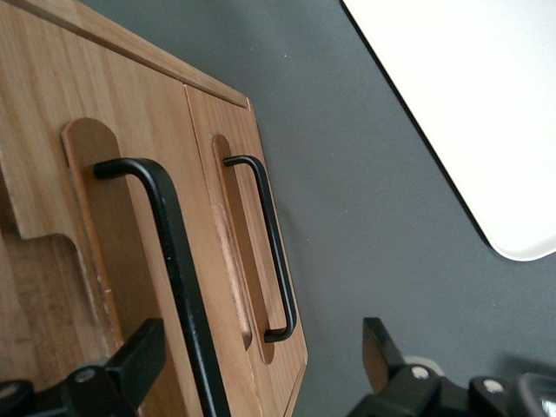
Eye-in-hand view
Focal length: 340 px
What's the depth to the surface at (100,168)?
14.7 centimeters
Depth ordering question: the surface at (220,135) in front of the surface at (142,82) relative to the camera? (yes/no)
no
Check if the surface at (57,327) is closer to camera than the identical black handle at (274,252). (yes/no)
yes
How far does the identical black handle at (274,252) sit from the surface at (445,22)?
29.4 centimeters
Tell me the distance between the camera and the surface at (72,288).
13.2 centimeters
